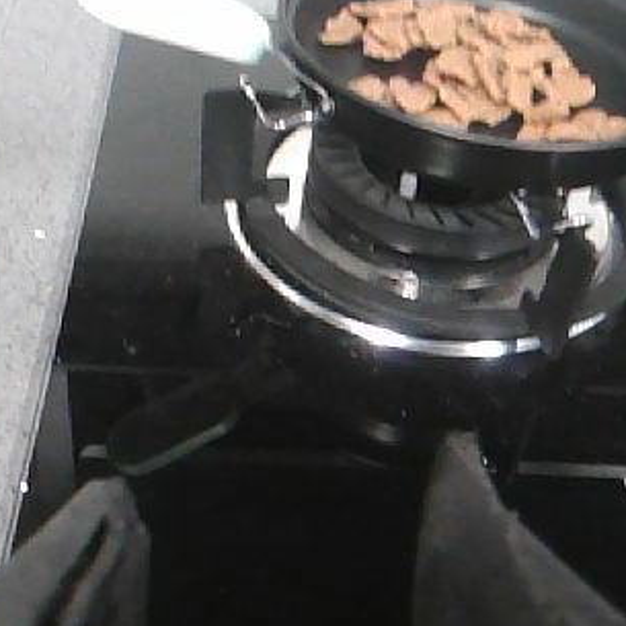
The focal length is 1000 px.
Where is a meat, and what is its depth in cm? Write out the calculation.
Pixel: (495, 68)
Endpoints: (321, 34), (596, 93)
Span in the image = √((596 − 321)² + (93 − 34)²) = 281 px
Actual span ≈ 11.3 cm
Distance from the camera = focal length × actual span / span in the image = 1000 × 11.3 / 281 = 40.2 cm
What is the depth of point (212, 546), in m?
0.31
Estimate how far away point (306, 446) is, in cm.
34.2
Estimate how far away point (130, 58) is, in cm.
52.0
